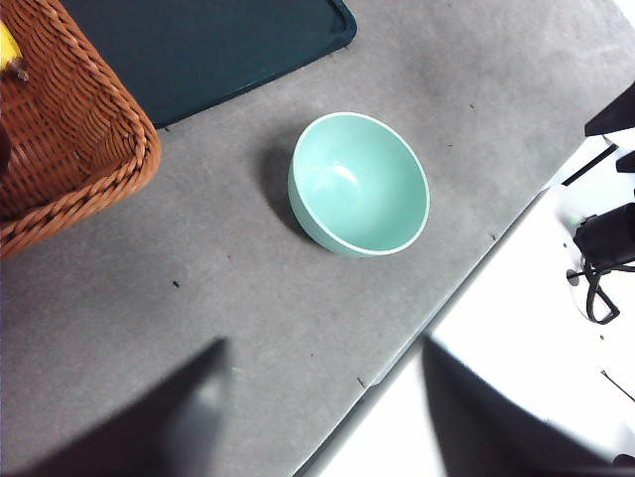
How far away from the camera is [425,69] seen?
51.1 centimetres

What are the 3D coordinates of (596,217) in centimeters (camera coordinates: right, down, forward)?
(31.1, -2.5, 51.8)

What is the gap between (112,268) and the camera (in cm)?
30.1

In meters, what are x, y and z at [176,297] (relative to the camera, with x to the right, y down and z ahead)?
(-0.103, 0.041, 0.313)

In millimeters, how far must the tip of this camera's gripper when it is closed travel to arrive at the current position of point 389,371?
268

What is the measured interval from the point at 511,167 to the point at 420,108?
0.131 metres

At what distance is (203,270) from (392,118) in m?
0.255

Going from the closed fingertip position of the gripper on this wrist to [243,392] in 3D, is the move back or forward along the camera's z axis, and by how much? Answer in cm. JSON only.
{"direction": "forward", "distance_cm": 18.9}

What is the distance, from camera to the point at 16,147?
0.289 meters

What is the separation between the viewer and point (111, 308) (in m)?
0.293

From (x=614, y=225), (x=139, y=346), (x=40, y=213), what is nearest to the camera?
(x=40, y=213)

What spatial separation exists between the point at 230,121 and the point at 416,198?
0.557 ft

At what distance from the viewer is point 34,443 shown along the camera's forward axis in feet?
0.833

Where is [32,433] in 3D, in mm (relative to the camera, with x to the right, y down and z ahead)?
(-166, 110, 255)

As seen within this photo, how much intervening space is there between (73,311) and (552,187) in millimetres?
511

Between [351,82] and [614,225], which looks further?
[614,225]

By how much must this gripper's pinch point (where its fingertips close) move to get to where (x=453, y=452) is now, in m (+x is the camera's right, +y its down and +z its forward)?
(0.026, 0.014, -0.030)

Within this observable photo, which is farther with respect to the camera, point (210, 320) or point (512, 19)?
point (512, 19)

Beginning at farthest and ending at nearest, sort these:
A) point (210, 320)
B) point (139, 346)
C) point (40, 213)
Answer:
point (210, 320) → point (139, 346) → point (40, 213)

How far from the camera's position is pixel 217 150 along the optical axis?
36.3 cm

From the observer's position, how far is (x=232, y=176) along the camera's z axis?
0.362 meters

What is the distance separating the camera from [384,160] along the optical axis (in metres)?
0.398

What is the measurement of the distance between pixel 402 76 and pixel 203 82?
223 mm

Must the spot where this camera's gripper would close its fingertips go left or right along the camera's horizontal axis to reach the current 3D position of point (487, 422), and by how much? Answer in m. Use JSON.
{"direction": "right", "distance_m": 0.027}

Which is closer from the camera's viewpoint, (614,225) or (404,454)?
(404,454)

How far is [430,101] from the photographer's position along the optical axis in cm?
49.6

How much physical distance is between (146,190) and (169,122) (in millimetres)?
59
